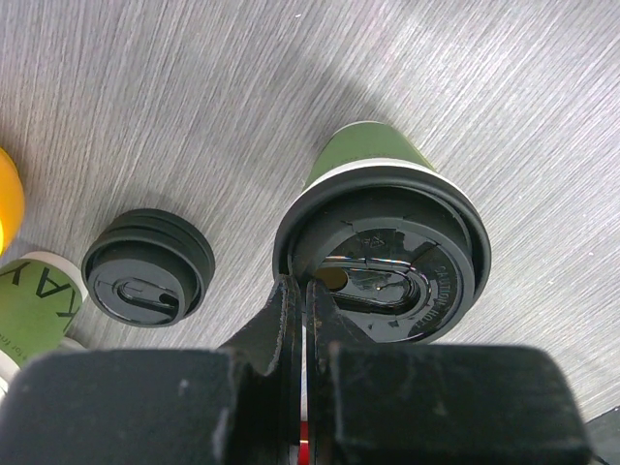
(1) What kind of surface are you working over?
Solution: A grey, streaked surface
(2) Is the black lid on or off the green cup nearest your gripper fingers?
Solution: On
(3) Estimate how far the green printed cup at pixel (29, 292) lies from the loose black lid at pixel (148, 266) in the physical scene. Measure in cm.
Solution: 10
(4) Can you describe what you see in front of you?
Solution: I see a green cup with a black lid just beyond my dark gripper fingers, on a grey streaked surface. To the left there is another black lid-like item, and a green cup with dark lettering is partly in view at the lower left. A rounded orange-yellow object shows at the left edge.
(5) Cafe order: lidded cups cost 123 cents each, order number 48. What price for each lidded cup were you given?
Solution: 123 cents each
